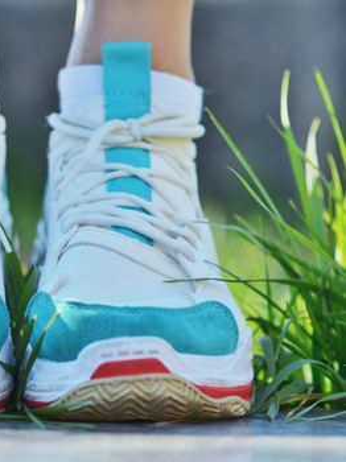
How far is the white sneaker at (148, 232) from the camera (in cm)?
105.0
